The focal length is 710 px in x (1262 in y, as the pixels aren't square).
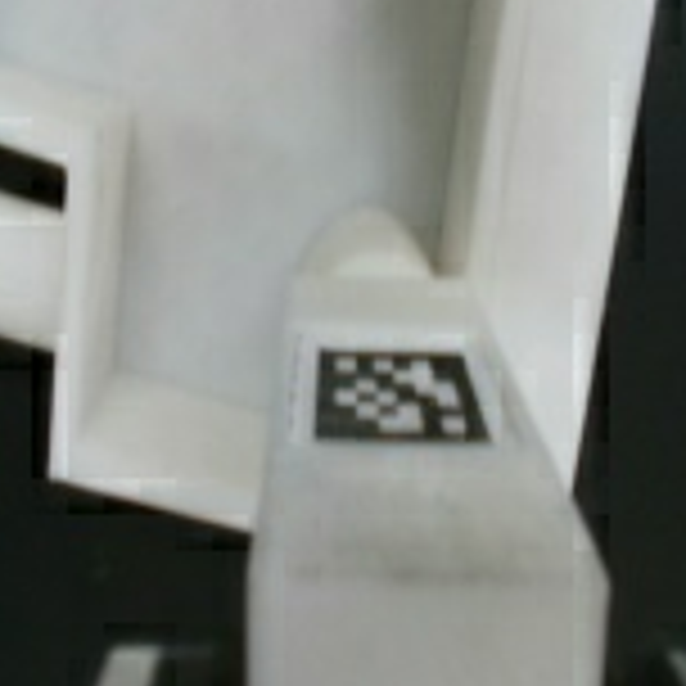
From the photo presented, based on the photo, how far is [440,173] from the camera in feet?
0.483

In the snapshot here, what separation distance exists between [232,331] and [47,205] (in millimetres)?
39

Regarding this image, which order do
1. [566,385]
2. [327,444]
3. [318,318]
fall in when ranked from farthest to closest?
1. [566,385]
2. [318,318]
3. [327,444]

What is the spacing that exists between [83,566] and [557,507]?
12.6 centimetres

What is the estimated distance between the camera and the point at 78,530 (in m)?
0.158

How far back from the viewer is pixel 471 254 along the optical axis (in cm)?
12.4

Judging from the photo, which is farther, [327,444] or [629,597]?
[629,597]

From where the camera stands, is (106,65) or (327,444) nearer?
(327,444)

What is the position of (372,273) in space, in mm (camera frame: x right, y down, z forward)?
(5, -7, 124)

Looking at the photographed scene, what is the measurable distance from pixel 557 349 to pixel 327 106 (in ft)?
0.174

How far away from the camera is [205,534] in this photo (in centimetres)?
15.9

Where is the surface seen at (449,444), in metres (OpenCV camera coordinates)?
(0.011, 0.006, 0.077)

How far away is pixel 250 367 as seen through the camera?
0.500ft

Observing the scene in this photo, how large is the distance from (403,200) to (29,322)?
7.3 centimetres

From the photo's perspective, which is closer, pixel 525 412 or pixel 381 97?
pixel 525 412

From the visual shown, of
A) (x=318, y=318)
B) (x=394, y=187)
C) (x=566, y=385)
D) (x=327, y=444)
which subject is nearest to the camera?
(x=327, y=444)

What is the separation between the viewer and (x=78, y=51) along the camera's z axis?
0.141 metres

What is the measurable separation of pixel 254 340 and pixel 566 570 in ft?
0.340

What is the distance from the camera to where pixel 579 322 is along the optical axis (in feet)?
0.410

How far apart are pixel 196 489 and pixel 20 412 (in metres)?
0.048

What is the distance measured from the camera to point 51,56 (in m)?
0.140

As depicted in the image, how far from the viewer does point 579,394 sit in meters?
0.127

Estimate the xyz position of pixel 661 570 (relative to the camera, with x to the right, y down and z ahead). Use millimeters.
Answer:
(74, 30, 166)
